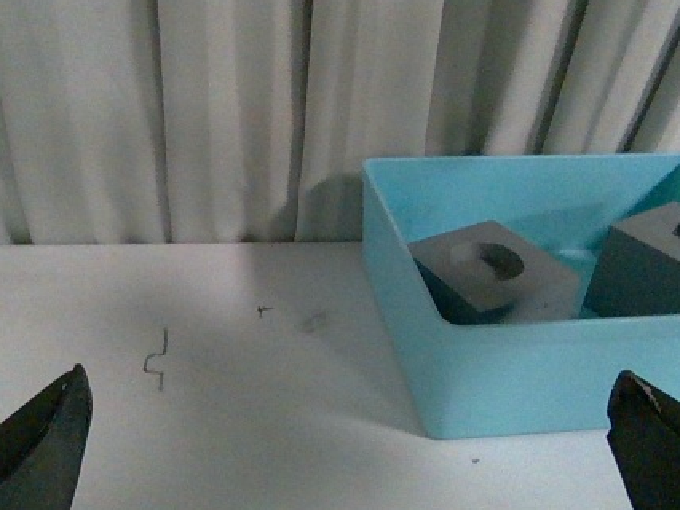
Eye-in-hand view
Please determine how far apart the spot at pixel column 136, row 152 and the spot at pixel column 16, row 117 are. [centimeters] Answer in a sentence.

That's roughly 10.2 cm.

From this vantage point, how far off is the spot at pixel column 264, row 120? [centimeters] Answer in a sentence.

It's 54.2 cm away.

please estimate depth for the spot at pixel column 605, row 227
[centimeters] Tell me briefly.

Roughly 63.6 cm from the viewpoint.

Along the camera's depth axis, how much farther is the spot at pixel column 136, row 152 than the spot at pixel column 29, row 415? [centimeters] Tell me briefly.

46.5 cm.

